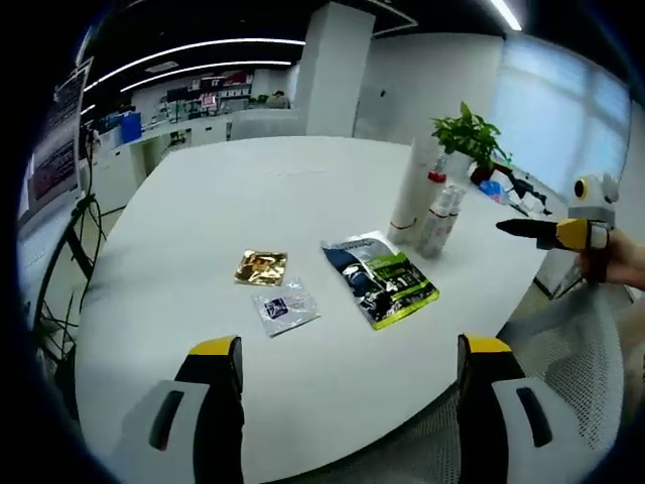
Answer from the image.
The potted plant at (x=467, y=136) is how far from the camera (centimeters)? 76cm
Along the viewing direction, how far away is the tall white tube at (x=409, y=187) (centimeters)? 30cm
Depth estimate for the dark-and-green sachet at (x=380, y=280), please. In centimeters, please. 28cm
